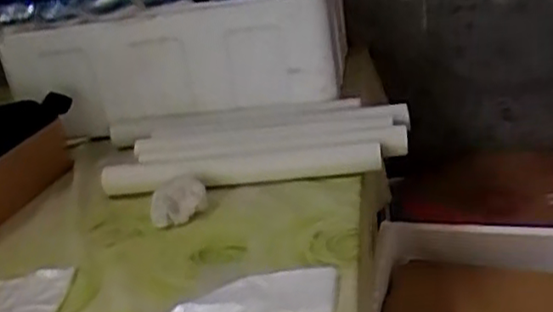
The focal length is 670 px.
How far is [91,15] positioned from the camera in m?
0.910

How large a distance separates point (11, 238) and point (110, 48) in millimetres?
300

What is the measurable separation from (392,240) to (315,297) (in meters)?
0.408

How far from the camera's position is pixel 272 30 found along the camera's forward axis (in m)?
0.809

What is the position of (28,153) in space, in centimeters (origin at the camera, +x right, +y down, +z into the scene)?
(-32.3, -0.3, 88.1)

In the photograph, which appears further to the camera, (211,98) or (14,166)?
(211,98)

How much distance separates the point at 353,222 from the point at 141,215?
246mm

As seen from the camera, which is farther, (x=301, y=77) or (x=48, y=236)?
(x=301, y=77)

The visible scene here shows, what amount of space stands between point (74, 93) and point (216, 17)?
0.278 meters

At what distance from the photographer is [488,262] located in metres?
0.927

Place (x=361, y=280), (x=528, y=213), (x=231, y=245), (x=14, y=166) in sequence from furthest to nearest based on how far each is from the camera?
1. (x=528, y=213)
2. (x=14, y=166)
3. (x=231, y=245)
4. (x=361, y=280)

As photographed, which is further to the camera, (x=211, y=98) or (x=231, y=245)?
(x=211, y=98)

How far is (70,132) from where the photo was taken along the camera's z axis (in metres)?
1.020

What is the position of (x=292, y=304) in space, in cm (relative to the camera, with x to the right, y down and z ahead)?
(1.4, 13.3, 60.2)

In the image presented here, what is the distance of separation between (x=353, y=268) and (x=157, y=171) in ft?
1.032

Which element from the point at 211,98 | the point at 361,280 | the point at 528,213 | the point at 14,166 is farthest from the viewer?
the point at 528,213

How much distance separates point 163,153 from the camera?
86.1cm

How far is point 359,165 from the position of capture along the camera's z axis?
31.40 inches

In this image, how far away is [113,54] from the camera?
0.941 m

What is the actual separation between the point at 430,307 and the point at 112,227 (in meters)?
0.449

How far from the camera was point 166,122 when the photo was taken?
0.905 meters

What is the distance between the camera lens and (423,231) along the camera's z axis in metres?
0.959

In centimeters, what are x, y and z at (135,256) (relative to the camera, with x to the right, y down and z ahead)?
(-15.2, 10.8, 72.7)
